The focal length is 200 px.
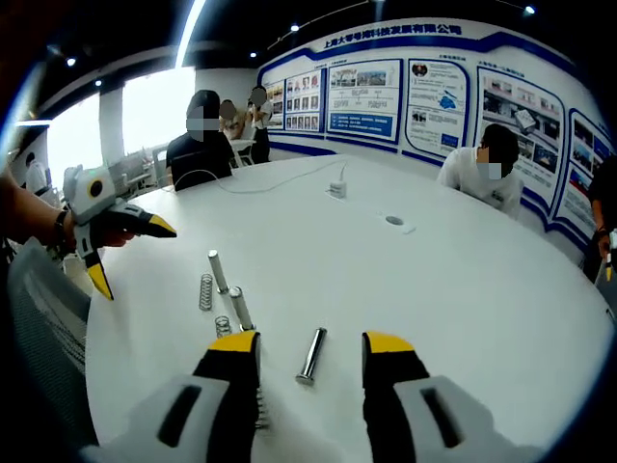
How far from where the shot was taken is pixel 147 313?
0.18 metres

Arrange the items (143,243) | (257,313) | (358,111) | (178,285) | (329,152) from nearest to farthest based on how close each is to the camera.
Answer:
(257,313) → (178,285) → (143,243) → (358,111) → (329,152)

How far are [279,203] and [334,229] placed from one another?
0.17 m

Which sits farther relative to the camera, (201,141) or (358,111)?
(358,111)

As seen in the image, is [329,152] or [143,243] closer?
[143,243]

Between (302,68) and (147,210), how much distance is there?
3.47 metres

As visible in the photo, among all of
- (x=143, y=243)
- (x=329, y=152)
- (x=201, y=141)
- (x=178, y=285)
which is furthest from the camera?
(x=329, y=152)

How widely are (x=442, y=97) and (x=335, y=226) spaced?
6.566ft

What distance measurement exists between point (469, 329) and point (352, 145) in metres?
2.69

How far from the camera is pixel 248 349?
0.284 ft

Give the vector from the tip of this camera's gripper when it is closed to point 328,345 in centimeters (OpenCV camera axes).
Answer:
(1.2, 4.3, 5.3)

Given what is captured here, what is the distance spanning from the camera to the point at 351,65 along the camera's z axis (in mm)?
1874

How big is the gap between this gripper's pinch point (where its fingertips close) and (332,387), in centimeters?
7.0

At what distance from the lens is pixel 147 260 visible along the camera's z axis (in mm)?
267

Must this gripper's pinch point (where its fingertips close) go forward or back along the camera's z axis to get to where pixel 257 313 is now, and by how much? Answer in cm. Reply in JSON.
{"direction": "forward", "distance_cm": 8.4}

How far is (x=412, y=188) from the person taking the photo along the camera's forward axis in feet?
2.12

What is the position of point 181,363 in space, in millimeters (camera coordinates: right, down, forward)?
(-128, 123, 142)

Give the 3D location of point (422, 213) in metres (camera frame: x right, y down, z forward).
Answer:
(0.282, -0.063, 0.463)

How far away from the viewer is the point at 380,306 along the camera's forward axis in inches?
8.74

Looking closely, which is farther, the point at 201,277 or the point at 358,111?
the point at 358,111

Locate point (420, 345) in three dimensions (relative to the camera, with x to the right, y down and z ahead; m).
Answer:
(0.115, 0.113, 0.171)

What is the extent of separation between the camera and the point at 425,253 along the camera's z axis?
1.032ft

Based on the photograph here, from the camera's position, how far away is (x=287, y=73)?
2.83 m

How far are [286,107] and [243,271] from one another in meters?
3.89

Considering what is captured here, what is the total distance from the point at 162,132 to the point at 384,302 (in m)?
4.73

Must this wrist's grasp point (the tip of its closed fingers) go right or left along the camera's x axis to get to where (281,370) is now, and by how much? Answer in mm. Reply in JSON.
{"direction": "left", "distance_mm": 32}

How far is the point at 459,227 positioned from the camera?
41.3cm
